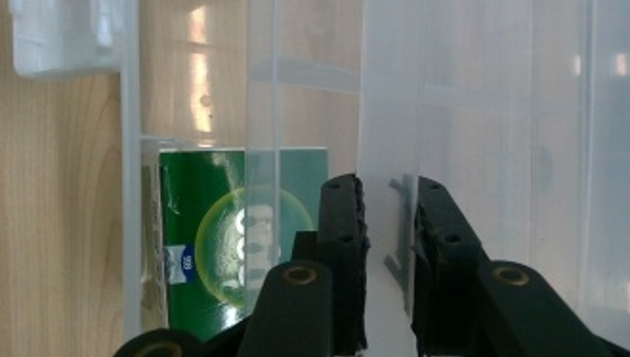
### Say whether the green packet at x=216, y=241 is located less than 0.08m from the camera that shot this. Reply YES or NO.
NO

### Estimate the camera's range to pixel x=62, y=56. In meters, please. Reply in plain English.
I'd estimate 0.161m.

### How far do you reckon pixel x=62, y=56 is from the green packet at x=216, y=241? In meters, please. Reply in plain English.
Roughly 0.091m.

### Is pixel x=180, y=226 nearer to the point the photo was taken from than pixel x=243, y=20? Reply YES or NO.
YES

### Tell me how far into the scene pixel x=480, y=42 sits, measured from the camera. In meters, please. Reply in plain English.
About 0.209m.

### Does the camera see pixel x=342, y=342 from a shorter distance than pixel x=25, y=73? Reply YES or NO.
YES

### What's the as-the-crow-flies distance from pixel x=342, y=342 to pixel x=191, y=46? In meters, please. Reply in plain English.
About 0.214m apart.

